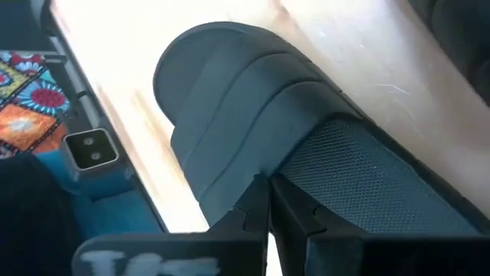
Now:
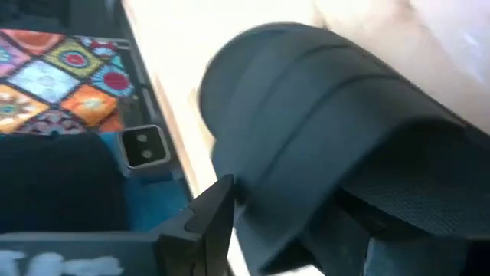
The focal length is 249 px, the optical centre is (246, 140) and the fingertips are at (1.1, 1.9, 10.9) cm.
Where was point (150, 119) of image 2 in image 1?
[93, 127]
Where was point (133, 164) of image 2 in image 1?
[83, 167]
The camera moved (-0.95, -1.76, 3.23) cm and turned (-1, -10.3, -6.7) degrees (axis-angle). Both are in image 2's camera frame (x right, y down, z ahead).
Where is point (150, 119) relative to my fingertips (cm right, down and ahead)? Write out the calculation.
Same point in image 1: (93, 127)
Lens distortion: small, but the point shifts too little to triangulate reliably
Estimated depth: about 27.4 cm
Right of the camera = (x - centre x) * depth / focal length = (150 - 246) * 27.4 / 249 = -10.6 cm
Down from the camera = (y - centre y) * depth / focal length = (119 - 140) * 27.4 / 249 = -2.3 cm
From the fingertips = (right, down, depth) - fingertips = (-10.6, -2.3, 27.4) - (1.1, 1.9, 10.9) = (-11.7, -4.2, 16.5) cm
If I closed now, would that point be between the fingertips? no
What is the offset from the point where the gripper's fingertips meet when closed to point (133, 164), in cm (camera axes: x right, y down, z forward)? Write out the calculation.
Same point in image 1: (83, 167)
Lens distortion: small
Without the rotation = (83, 167) rotated by (1, 10.3, 6.7) degrees = (139, 145)
Shift in y = 145 - 164 = -19 px
Pixels from centre = 145 - 140 = 5 px
Depth = (focal length * move down - pixels from centre * move ahead) / shift = (249 * (-1.76) - 5 * 3.23) / (-19) = (-438.24 - 16.15) / (-19) = -454.39 / (-19) = 23.9 cm
Right of the camera = (x - centre x) * depth / focal length = (133 - 246) * 23.9 / 249 = -10.8 cm
Down from the camera = (y - centre y) * depth / focal length = (164 - 140) * 23.9 / 249 = 2.3 cm
From the fingertips = (right, down, depth) - fingertips = (-10.8, 2.3, 23.9) - (1.1, 1.9, 10.9) = (-11.9, 0.4, 13.0) cm
If I closed now, would that point be between the fingertips? no
